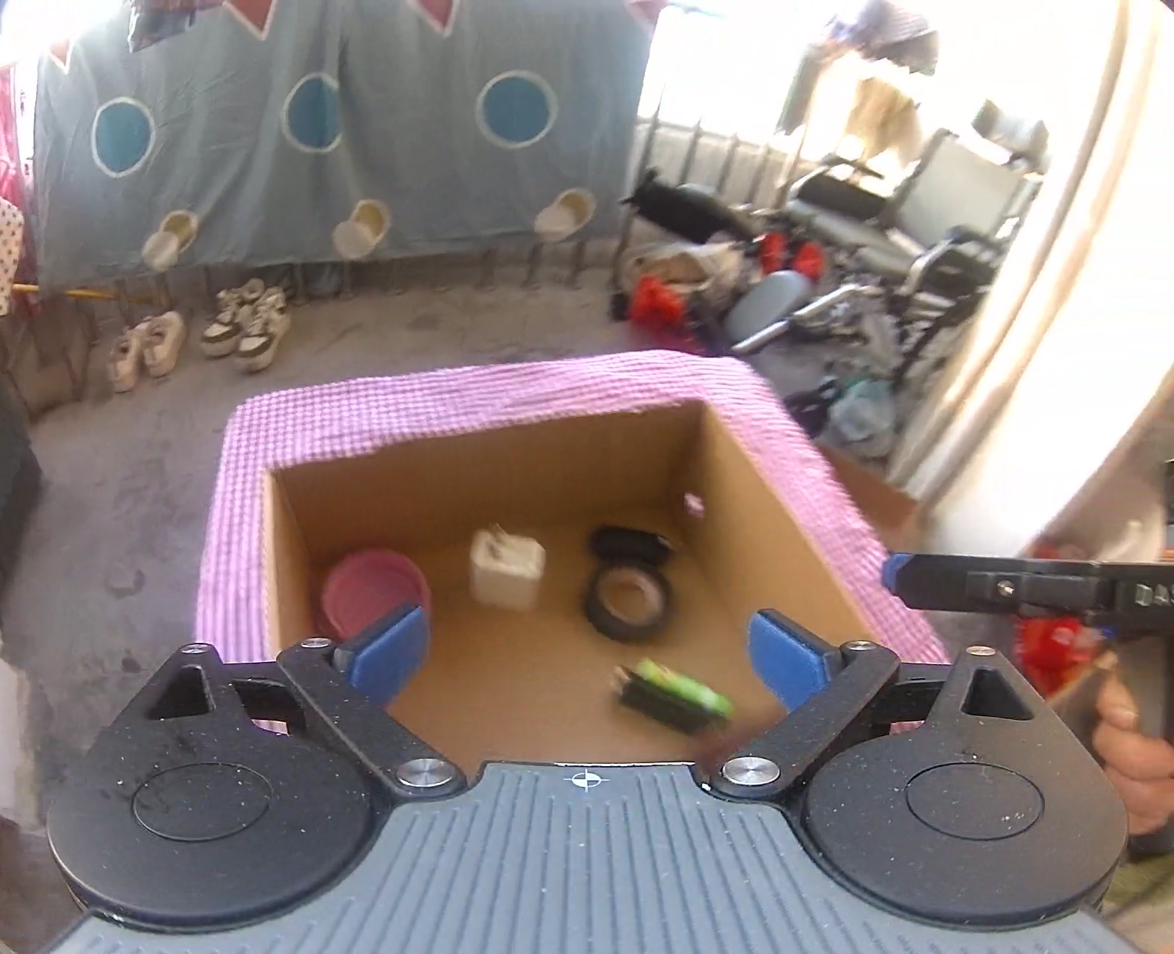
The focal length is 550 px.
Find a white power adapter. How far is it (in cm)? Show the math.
Location: (505, 567)
Opposite edges: (469, 560), (542, 577)
Span in the image = √((542 - 469)² + (577 - 560)²) = 75 px
Actual span ≈ 4.7 cm
Depth = focal length · actual span / span in the image = 550 · 4.7 / 75 = 34.5 cm
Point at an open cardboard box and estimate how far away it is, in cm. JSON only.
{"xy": [771, 513], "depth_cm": 34.4}
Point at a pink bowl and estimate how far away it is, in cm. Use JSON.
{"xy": [375, 586], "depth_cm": 34.2}
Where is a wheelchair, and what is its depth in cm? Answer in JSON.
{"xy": [949, 279], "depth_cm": 102.6}
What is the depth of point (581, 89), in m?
1.146
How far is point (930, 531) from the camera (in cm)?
113.4
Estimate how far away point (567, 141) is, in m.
1.248
